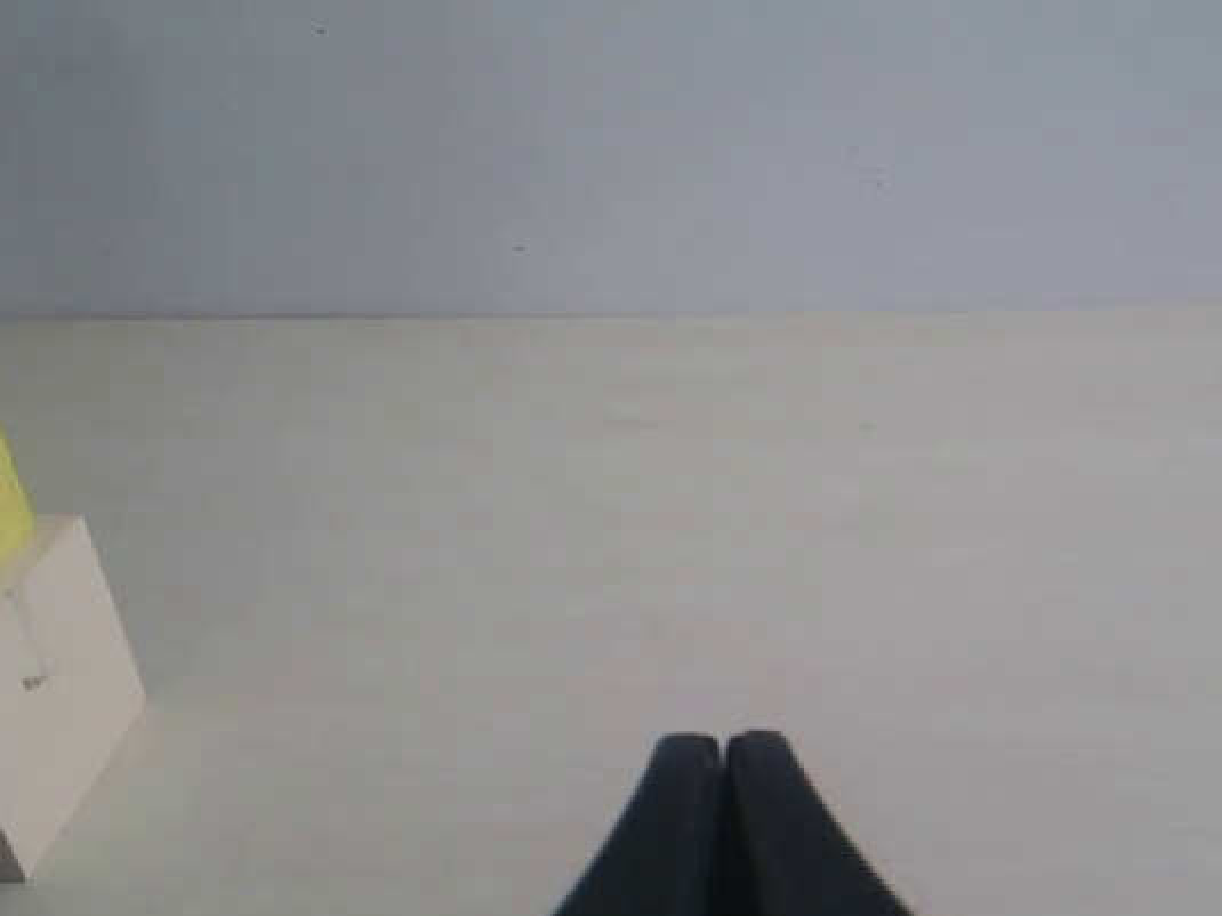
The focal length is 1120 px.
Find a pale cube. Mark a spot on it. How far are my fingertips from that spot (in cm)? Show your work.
Where the fingertips would meet: pixel (722, 818), depth ≈ 12.0 cm
Pale cube: pixel (51, 697), depth ≈ 33.8 cm
Forward = object depth − fingertip depth = 33.8 − 12.0 = 21.8 cm
Right of the fingertips ≈ -19.7 cm
Down from the fingertips ≈ 2.4 cm
Straight-line distance = √(forward² + right² + down²) = √(21.8² + (-19.7)² + 2.4²) = 29.5 cm
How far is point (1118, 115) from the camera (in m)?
0.618
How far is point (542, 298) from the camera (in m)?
0.680
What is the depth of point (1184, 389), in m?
0.596
